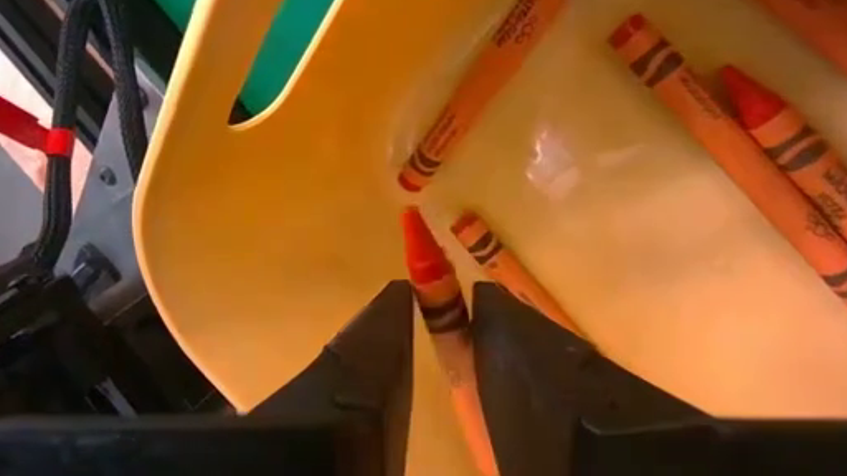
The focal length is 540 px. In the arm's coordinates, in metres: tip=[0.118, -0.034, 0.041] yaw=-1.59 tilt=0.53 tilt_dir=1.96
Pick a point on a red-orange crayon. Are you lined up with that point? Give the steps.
Red-orange crayon: pixel (433, 286)
Going straight down, the gripper lands at: (520, 194)
Offset right in the image ≈ 0.000 m
Offset up in the image ≈ 0.010 m (as if seen from straight overhead; perspective puts the point's pixel below the landing spot)
Image right, in the arm's axes = (cos(yaw), sin(yaw)) = (cos(-1.59), sin(-1.59)) = (-0.019, -1.000)
Image up, in the arm's axes = (-sin(yaw), cos(yaw)) = (1.000, -0.019)
Move = offset right · image right + offset up · image up = 0.000 · (-0.019, -1.000) + 0.010 · (1.000, -0.019) = (0.010, 0.000) m
Target = tip + move = (0.118, -0.034) + (0.010, 0.000) = (0.128, -0.034) m
Distance to move = √(0.010² + 0.000²) = 0.010 m
Lined up (within 0.02 m)? 0.010 < 0.02, so yes
